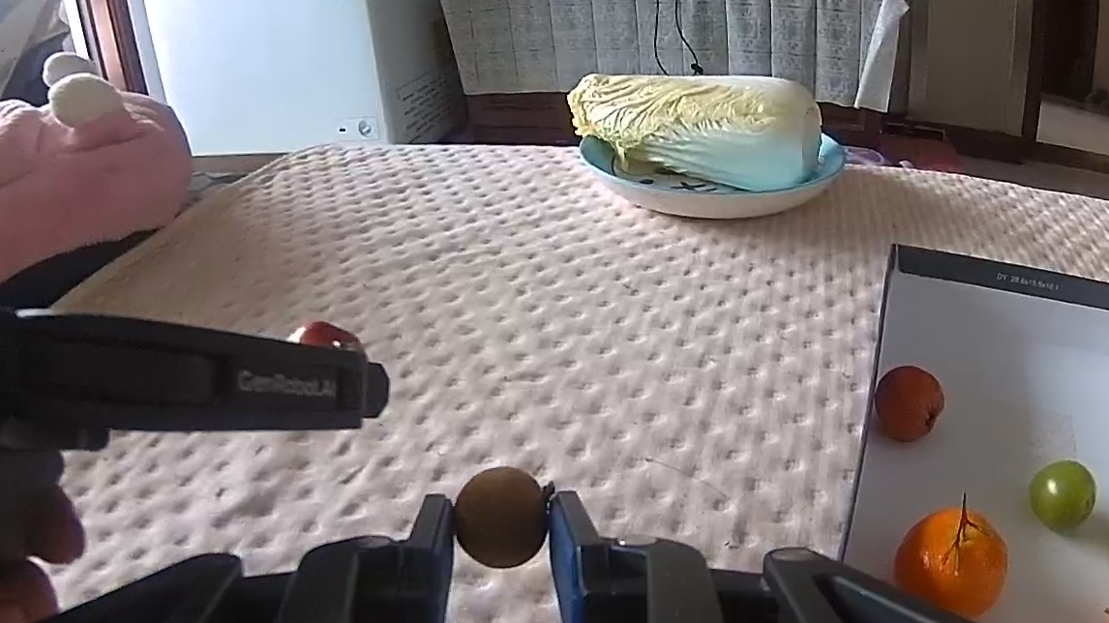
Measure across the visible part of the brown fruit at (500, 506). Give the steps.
Physical size ≈ 1.9 cm
Edges: (499, 568), (501, 466)
Apparent size = √((501 - 499)² + (568 - 466)²) = 102 px
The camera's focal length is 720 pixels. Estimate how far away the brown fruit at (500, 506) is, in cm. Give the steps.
Distance from the camera = focal length × physical size / apparent size = 720 × 1.9 / 102 = 13.4 cm
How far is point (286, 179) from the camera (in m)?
0.644
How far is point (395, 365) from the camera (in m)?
0.368
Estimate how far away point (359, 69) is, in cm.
178.7
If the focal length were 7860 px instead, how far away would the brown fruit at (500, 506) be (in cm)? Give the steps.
Distance from the camera = focal length × physical size / apparent size = 7860 × 1.9 / 102 = 146.4 cm
